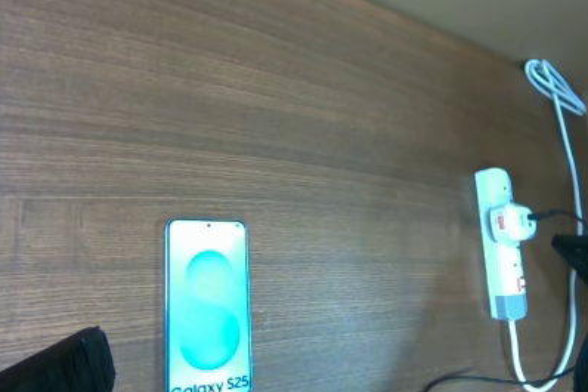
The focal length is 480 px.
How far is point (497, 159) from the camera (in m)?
0.719
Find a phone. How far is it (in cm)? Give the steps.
Position in the image: (207, 318)
Opposite edges: (166, 315), (248, 315)
Size in pixels = 248 − 166 = 82 px
Physical size ≈ 6.7 cm
Depth = focal length × physical size ÷ size in pixels = 480 × 6.7 ÷ 82 = 39.2 cm
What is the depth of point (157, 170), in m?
0.390
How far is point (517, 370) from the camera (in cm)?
63.1
